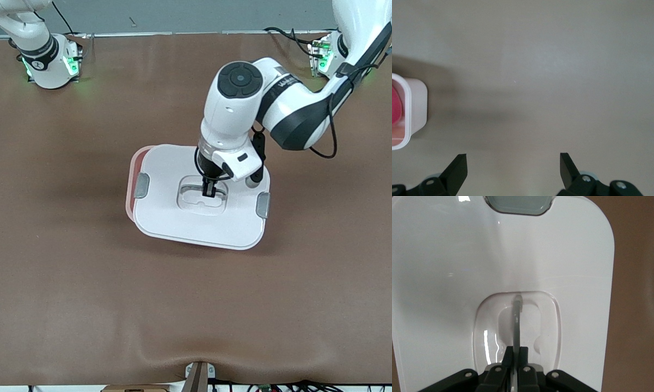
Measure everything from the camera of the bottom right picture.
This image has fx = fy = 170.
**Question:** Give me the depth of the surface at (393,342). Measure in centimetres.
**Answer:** 18.1 centimetres

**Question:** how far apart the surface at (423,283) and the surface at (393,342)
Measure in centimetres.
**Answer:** 7.0 centimetres

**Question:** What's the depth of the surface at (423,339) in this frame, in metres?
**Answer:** 0.187 metres

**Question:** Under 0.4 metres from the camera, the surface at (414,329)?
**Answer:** yes

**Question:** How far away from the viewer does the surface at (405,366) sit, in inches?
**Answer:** 7.3 inches

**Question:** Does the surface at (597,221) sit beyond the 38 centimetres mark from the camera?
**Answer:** no

